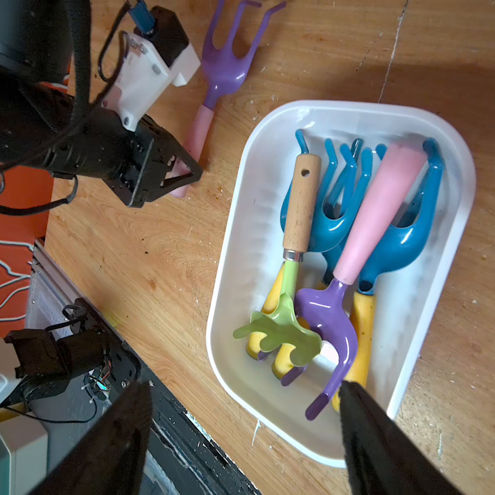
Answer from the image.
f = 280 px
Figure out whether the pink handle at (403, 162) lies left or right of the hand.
Looks like right.
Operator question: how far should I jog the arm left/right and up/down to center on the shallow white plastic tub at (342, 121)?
Go 6.7 centimeters right and 7.1 centimeters up.
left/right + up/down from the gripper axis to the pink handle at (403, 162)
It's 10.1 centimeters right and 4.9 centimeters up.
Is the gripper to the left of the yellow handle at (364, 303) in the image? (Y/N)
Y
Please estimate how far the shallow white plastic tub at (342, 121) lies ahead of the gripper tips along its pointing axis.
I'd say 16.0 centimeters.
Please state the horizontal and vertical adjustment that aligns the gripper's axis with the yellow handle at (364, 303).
Shift 9.1 centimeters right and 5.4 centimeters down.
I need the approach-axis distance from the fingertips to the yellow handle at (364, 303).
11.8 centimeters from the fingertips.
